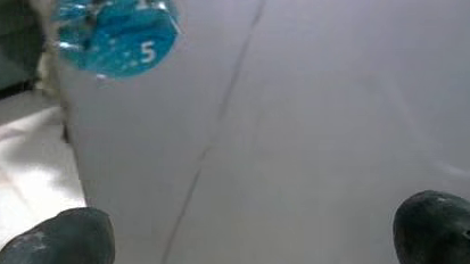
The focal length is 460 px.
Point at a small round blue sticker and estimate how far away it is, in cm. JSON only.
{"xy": [134, 33], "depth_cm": 28.0}
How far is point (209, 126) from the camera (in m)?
0.33
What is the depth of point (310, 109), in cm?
35.5
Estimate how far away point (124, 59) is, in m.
0.29
